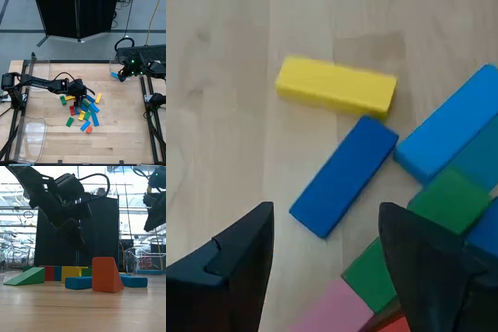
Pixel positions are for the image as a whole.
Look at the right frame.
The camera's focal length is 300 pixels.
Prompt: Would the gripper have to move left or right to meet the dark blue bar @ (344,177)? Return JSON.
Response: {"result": "right"}

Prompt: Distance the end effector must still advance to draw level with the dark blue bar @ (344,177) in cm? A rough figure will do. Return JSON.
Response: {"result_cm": 6}

